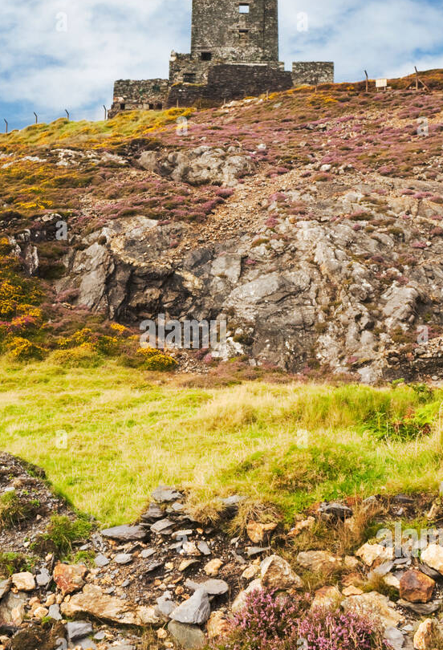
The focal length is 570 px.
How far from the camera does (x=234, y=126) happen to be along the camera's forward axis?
5609 centimetres

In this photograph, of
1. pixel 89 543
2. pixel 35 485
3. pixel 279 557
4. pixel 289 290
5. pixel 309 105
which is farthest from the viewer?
pixel 309 105

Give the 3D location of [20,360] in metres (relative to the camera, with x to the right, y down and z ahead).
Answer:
(-9.96, 1.78, 27.27)

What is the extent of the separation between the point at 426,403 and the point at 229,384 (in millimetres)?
12985

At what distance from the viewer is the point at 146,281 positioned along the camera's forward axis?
3327 centimetres

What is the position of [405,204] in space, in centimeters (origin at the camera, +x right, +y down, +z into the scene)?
(1158, -754, 3757)

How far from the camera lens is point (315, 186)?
1598 inches

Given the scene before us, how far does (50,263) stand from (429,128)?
33.3m

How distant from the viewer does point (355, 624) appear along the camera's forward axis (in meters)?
5.94

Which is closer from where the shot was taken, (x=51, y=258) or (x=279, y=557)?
(x=279, y=557)

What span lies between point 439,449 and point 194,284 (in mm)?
24363

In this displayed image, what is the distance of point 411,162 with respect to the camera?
43.3 m

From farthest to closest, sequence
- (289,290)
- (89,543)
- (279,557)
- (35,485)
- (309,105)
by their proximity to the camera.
(309,105), (289,290), (35,485), (89,543), (279,557)

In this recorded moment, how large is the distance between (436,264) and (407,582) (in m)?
27.7

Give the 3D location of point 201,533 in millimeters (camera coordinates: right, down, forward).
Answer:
(-323, 3248, 8554)

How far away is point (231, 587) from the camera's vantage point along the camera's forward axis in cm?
733

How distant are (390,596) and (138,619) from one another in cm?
313

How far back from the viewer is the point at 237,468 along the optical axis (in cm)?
1007

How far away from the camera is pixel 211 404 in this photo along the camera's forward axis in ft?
58.3

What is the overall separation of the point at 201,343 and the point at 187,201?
1424 cm

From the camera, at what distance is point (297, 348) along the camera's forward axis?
93.1 feet

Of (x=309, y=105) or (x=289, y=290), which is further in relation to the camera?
(x=309, y=105)

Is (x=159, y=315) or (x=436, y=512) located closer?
(x=436, y=512)
